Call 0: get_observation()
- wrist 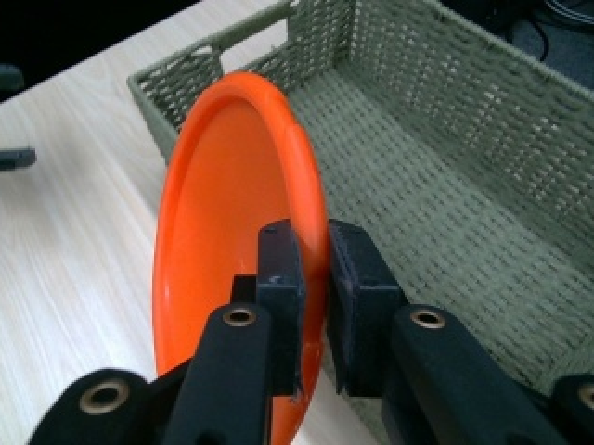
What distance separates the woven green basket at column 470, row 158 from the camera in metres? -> 0.423 meters
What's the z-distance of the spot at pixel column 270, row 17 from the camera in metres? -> 0.381 meters
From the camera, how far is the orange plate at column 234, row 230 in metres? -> 0.206 meters
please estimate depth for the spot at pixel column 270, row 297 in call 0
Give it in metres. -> 0.076 meters
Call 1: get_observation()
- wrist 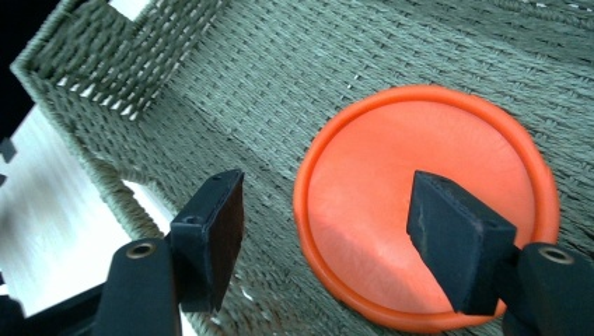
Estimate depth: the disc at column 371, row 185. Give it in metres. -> 0.201 meters
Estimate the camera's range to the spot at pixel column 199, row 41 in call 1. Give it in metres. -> 0.332 meters
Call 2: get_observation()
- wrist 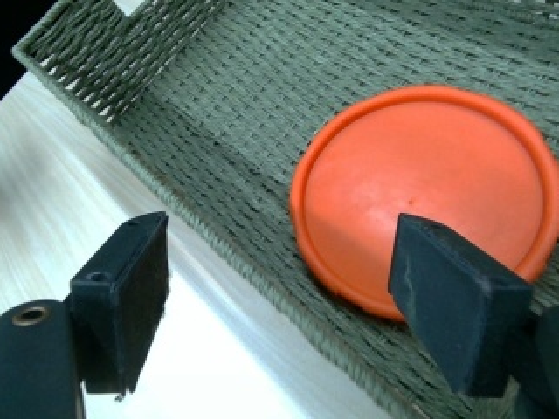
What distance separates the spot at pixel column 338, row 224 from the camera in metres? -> 0.248 meters
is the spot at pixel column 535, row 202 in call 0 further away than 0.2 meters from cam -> yes
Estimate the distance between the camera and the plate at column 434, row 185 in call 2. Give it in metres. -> 0.240 meters
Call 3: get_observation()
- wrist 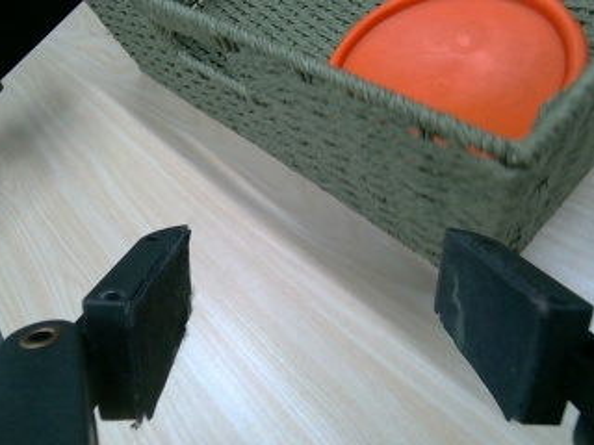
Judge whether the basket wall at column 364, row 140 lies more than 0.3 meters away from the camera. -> no
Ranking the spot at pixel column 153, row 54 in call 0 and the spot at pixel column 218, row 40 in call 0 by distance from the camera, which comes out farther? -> the spot at pixel column 153, row 54 in call 0
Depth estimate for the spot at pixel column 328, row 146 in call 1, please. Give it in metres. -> 0.219 meters
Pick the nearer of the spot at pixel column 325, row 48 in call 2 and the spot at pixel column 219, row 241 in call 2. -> the spot at pixel column 219, row 241 in call 2
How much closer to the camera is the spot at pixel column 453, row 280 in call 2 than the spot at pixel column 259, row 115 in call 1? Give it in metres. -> 0.197 meters
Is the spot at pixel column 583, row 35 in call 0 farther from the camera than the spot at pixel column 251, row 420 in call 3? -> yes
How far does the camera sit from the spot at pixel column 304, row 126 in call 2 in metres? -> 0.305 meters
